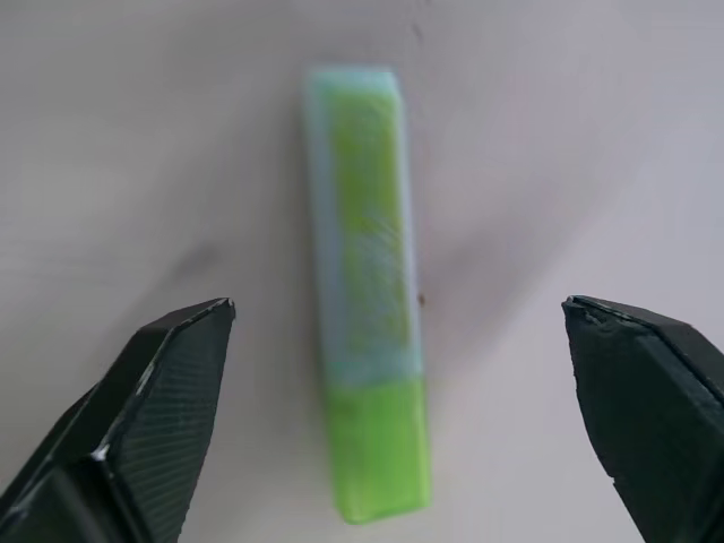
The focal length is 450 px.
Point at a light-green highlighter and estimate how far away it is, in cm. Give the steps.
Pixel: (369, 294)
Endpoints: (351, 68), (384, 517)
Size in the image = sqrt((384 - 351)^2 + (517 - 68)^2) = 450 px
Real size ≈ 10.8 cm
Distance from the camera = focal length * real size / size in the image = 450 * 10.8 / 450 = 10.8 cm
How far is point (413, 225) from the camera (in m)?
0.12
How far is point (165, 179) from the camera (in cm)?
9.8
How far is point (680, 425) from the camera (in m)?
0.06
